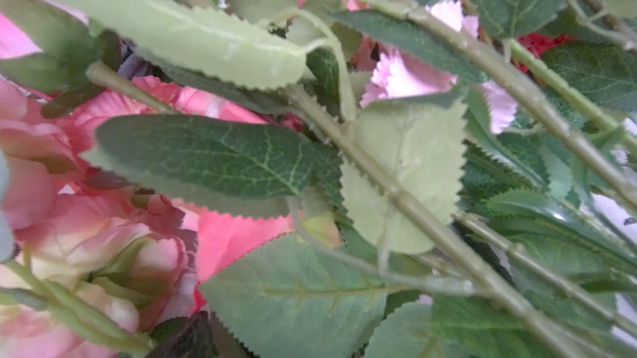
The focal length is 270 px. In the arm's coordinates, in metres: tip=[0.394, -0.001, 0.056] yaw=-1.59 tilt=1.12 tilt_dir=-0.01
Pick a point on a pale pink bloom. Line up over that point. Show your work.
Pale pink bloom: pixel (44, 166)
Where the gripper would land: (343, 325)
Error right in the image ≈ -0.107 m
Error up in the image ≈ 0.043 m
Image right, in the arm's axes = (cos(yaw), sin(yaw)) = (cos(-1.59), sin(-1.59)) = (-0.019, -1.000)
Image up, in the arm's axes = (-sin(yaw), cos(yaw)) = (1.000, -0.019)
Move = error right · image right + error up · image up = -0.107 · (-0.019, -1.000) + 0.043 · (1.000, -0.019) = (0.045, 0.106) m
Goal = tip + move = (0.394, -0.001) + (0.045, 0.106) = (0.439, 0.105) m
Length of the move = √(0.045² + 0.106²) = 0.115 m
Already lined up (within 0.02 m)? 0.115 ≥ 0.02, so no
